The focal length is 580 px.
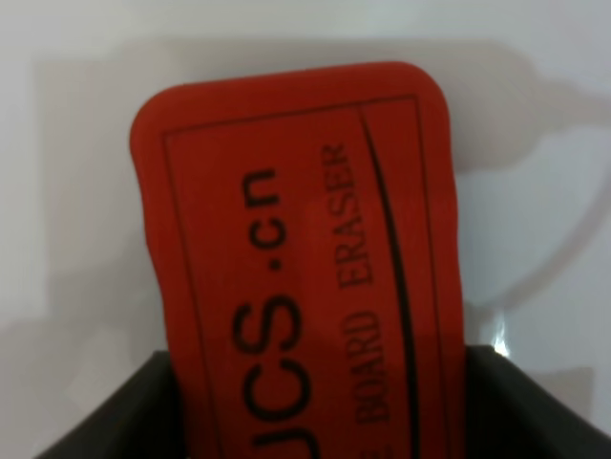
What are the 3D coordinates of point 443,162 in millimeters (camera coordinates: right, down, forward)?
(27, -14, 117)

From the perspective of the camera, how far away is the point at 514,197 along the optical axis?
14.8 centimetres

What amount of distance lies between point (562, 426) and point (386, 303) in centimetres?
3.9

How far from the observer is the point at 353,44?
0.438ft

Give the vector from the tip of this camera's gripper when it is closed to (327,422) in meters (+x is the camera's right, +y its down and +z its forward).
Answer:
(0.002, 0.010, 0.001)

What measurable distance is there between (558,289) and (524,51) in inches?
2.47

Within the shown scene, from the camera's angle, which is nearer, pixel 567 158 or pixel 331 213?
pixel 331 213

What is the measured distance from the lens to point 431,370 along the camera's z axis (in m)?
0.123

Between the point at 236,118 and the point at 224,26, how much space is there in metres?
0.031

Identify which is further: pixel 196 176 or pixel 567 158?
pixel 567 158

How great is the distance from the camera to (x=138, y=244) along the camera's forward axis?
0.456 feet

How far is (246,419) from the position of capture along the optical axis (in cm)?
11.9

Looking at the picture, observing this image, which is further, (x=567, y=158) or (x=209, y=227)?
(x=567, y=158)

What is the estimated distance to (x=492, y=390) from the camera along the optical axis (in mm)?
114

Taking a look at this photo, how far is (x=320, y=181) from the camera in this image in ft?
0.372

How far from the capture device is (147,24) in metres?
0.127

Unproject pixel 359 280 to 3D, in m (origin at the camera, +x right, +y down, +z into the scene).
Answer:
(0.010, 0.010, 0.117)

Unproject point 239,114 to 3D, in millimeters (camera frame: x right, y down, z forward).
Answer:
(-13, -22, 110)

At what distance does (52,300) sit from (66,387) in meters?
0.023

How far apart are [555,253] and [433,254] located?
0.171 feet

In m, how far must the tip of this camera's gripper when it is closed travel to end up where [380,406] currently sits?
0.015

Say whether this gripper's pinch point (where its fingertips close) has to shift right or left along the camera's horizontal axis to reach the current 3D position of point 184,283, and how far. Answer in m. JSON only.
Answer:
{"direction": "left", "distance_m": 0.026}

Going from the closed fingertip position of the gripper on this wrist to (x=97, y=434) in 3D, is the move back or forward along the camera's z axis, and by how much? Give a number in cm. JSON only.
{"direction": "back", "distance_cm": 2.2}

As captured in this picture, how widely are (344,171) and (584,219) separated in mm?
76

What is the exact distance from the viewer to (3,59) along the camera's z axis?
0.126 m
